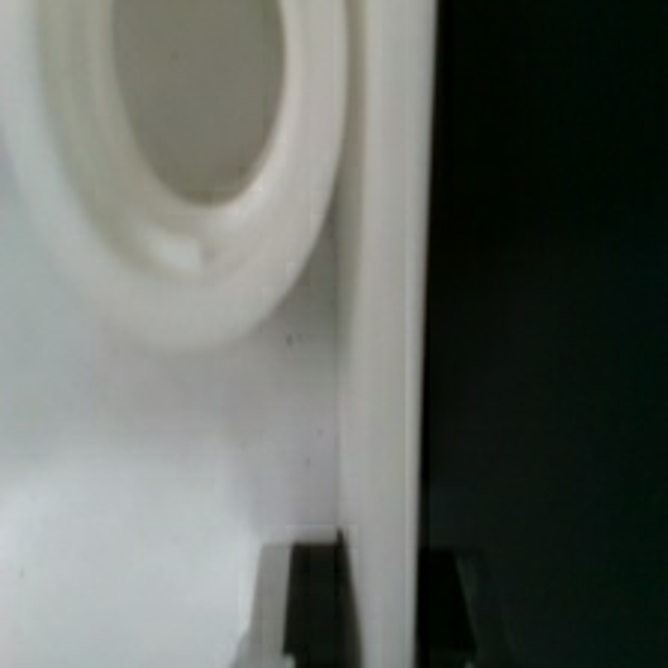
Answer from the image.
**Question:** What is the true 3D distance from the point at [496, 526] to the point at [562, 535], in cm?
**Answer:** Just about 1.6 cm.

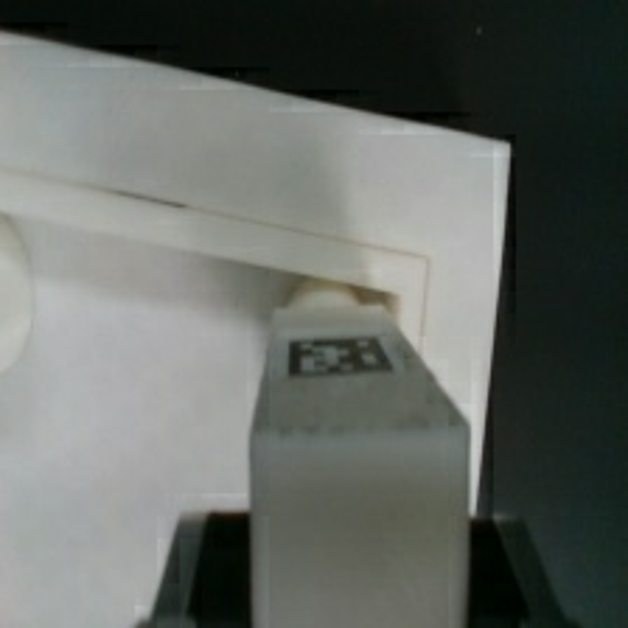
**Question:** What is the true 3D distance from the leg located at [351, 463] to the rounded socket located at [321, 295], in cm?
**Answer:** Just about 7.1 cm.

